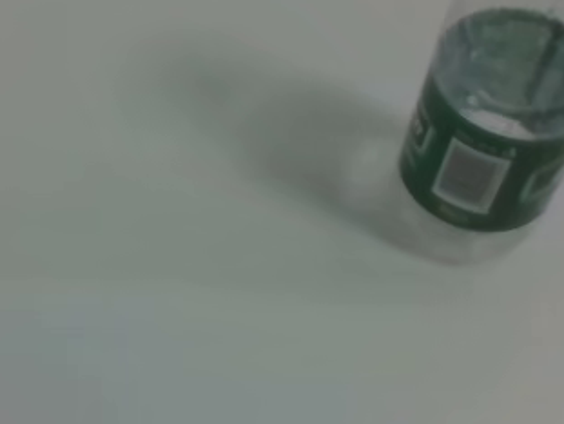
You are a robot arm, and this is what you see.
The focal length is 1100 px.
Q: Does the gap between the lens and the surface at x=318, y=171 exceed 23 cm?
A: Yes
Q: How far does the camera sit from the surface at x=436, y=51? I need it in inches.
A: Around 15.3 in
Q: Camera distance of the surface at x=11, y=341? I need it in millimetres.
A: Around 400 mm
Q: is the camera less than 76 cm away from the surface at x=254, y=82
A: Yes
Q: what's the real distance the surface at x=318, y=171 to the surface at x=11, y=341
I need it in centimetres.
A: Around 14.6 cm
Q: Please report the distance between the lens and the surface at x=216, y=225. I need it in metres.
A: Around 0.440 m
